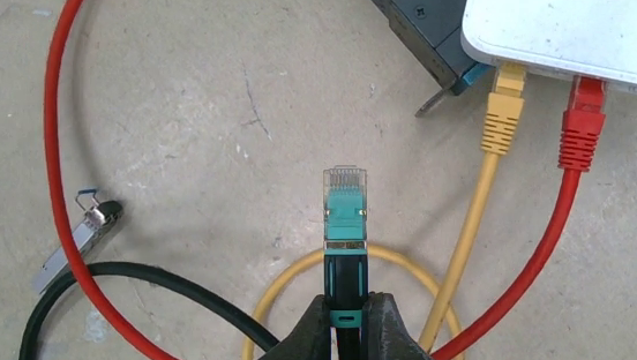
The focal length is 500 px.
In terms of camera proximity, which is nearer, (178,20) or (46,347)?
(178,20)

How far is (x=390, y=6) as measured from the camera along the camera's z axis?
211 mm

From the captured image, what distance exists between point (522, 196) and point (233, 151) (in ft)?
0.481

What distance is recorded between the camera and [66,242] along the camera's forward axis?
0.259m

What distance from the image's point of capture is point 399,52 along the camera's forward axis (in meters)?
0.243

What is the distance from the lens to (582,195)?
23.3 cm

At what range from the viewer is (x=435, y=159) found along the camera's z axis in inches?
9.58

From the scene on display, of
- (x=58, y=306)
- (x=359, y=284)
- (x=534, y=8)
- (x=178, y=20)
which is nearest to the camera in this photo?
(x=359, y=284)

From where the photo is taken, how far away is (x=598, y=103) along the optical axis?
16.9 cm

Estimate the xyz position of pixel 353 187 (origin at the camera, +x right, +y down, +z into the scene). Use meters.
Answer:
(0.010, 0.002, 0.133)

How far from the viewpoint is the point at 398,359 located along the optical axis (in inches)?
3.51

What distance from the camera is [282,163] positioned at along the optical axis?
0.838 feet

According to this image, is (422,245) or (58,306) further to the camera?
(58,306)

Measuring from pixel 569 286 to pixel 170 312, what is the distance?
0.210 m

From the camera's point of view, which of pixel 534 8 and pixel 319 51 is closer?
pixel 534 8

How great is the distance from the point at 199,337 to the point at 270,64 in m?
0.147

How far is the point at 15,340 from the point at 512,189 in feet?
0.911

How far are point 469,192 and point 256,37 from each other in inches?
5.08

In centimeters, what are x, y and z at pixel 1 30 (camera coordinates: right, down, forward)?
(-15.5, -7.3, 27.4)

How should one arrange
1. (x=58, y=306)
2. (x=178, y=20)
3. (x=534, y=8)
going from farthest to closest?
(x=58, y=306), (x=178, y=20), (x=534, y=8)

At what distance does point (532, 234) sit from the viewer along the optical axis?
238 mm

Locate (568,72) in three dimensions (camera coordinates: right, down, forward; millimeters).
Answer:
(88, -38, 168)

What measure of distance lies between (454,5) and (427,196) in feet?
0.300
